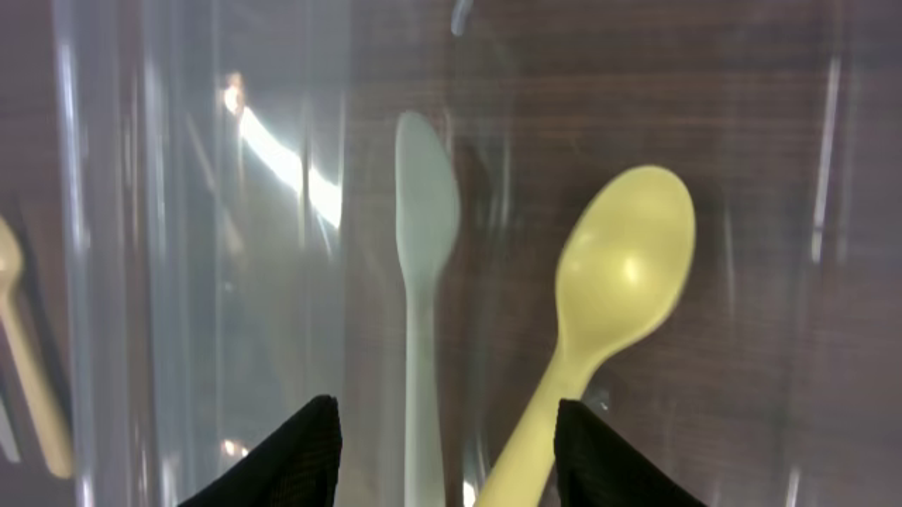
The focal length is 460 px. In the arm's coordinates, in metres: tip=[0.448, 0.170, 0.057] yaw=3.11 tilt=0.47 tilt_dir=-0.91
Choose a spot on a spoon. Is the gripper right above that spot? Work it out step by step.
Spoon: pixel (625, 262)
Going straight down, the gripper lands at: (506, 341)
Gap right in the picture: about 0.036 m
Gap up in the picture: about 0.030 m
Picture right, in the arm's axes = (cos(yaw), sin(yaw)) = (cos(3.11), sin(3.11)) = (-1.000, 0.032)
Picture up, in the arm's axes = (-sin(yaw), cos(yaw)) = (-0.032, -1.000)
Move = gap right * picture right + gap up * picture up = 0.036 * (-1.000, 0.032) + 0.030 * (-0.032, -1.000) = (-0.037, -0.029) m
New position = tip + move = (0.448, 0.170) + (-0.037, -0.029) = (0.411, 0.141) m
Distance to move = sqrt((-0.037)^2 + (-0.029)^2) = 0.047 m
Lined up (within 0.02 m)? 0.047 >= 0.02, so no
